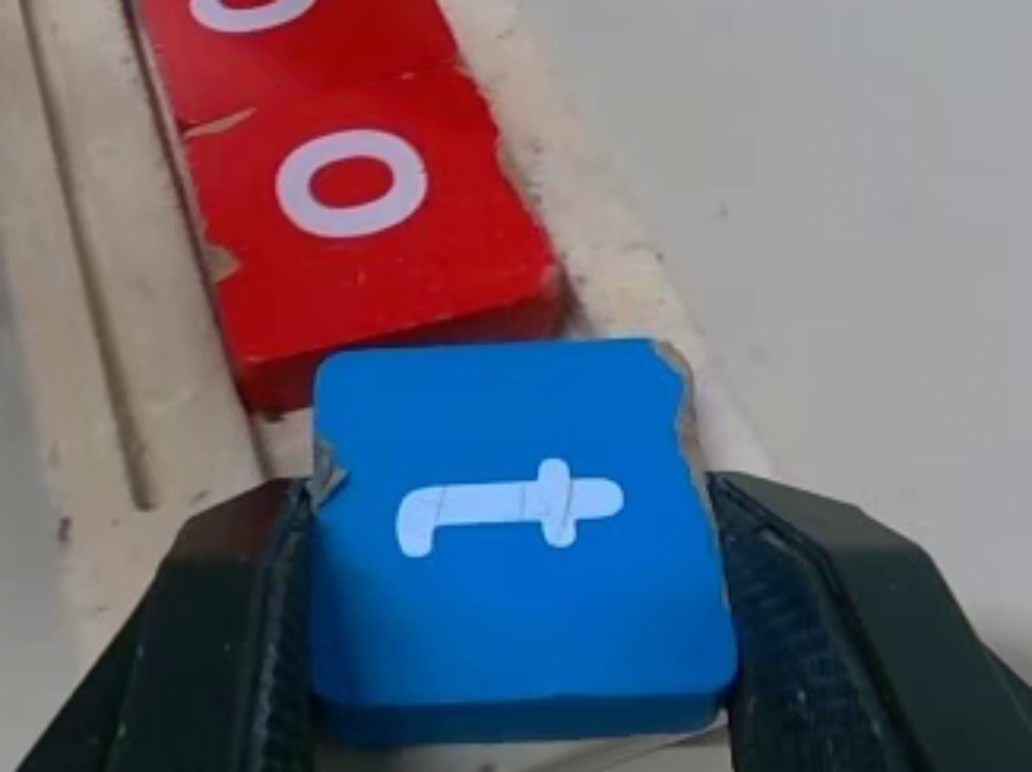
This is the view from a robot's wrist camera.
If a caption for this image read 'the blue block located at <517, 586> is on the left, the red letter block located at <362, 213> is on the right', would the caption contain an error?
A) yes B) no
A
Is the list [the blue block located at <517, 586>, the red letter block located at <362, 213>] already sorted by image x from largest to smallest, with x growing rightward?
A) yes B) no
A
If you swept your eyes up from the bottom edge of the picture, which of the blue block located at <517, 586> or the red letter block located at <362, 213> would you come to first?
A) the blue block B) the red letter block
A
